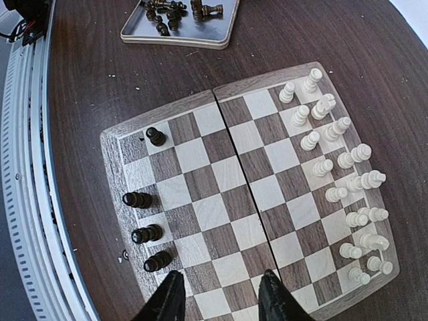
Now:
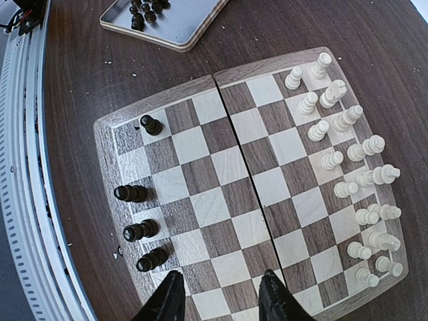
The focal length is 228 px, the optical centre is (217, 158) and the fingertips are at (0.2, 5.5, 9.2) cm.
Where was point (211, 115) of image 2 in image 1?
[211, 128]
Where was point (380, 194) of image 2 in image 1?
[369, 198]
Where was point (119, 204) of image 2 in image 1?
[125, 210]
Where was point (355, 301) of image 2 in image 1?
[349, 300]
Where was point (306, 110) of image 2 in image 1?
[299, 121]
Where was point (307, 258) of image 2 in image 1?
[302, 258]
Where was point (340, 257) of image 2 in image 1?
[332, 258]
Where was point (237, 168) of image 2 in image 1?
[235, 176]
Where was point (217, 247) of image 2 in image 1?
[217, 249]
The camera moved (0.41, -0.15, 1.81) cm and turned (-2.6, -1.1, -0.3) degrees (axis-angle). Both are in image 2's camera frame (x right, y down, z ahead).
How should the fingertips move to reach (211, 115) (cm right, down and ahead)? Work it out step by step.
Same point in image 1: (211, 128)
Lens distortion: small
Without the rotation = (211, 128) rotated by (2.6, 1.1, 0.3) degrees = (216, 117)
Disparity in x = 216 − 211 = 5 px, too small to triangulate
Estimated depth ≈ 21.7 cm
Right of the camera = (x − centre x) × depth / focal length = (211 − 217) × 21.7 / 228 = -0.6 cm
Down from the camera = (y − centre y) × depth / focal length = (115 − 158) × 21.7 / 228 = -4.1 cm
Offset = (right, down, depth) − fingertips = (-0.6, -4.1, 21.7) − (0.2, 5.5, 9.2) = (-0.8, -9.6, 12.5) cm
Between the fingers? no
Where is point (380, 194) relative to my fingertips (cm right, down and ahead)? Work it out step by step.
Same point in image 1: (369, 198)
Lens distortion: too large to triangulate
Estimated depth ≈ 19.3 cm
Right of the camera ≈ 17.0 cm
Down from the camera ≈ 3.8 cm
Offset = (right, down, depth) − fingertips = (17.0, 3.8, 19.3) − (0.2, 5.5, 9.2) = (16.8, -1.7, 10.1) cm
Between the fingers? no
